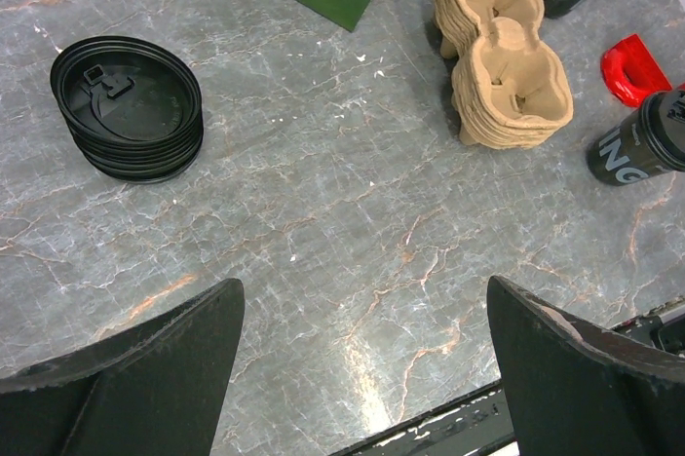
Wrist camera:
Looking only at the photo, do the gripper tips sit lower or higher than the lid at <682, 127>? lower
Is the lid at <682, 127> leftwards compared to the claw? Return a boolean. false
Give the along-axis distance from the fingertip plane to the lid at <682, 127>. approximately 273 mm
